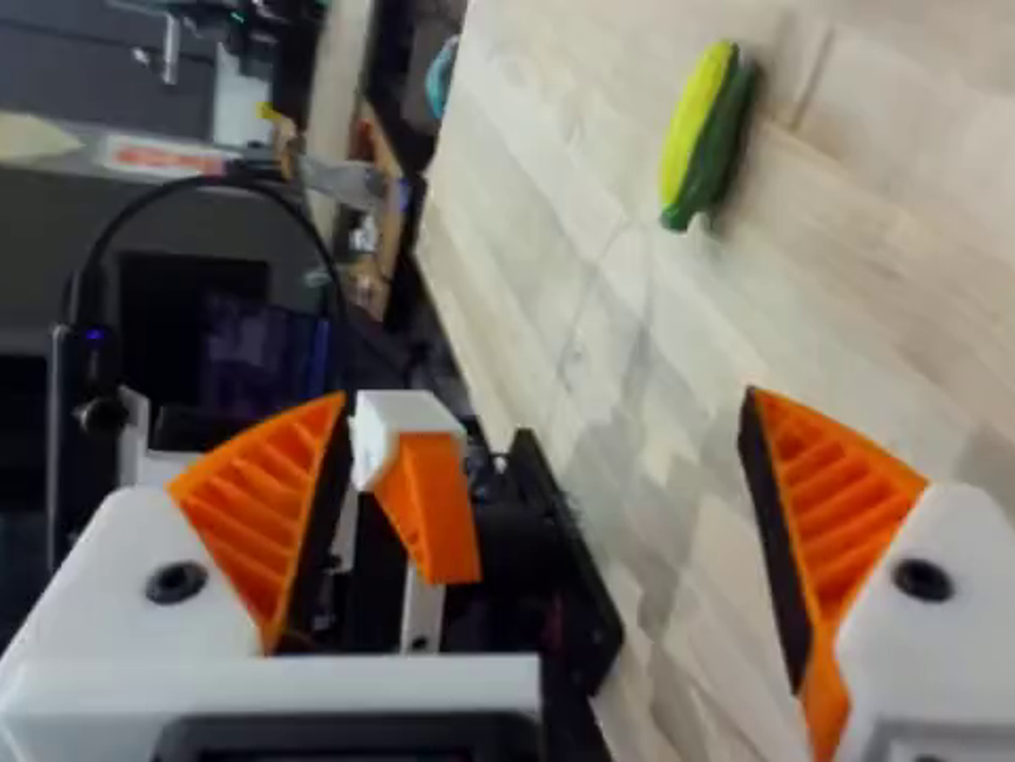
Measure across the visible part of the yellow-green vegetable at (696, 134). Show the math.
Actual span ≈ 3.8 cm
Edges: (671, 127), (742, 148)
Span in pixels = √((742 - 671)² + (148 - 127)²) = 74 px
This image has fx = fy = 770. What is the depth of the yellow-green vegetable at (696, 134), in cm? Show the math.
Depth = focal length × actual span / span in pixels = 770 × 3.8 / 74 = 39.5 cm
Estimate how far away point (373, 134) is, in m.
1.669
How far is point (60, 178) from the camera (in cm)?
304.7
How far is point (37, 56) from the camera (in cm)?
372.2
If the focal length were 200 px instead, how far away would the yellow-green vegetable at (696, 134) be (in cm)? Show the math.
Depth = focal length × actual span / span in pixels = 200 × 3.8 / 74 = 10.3 cm
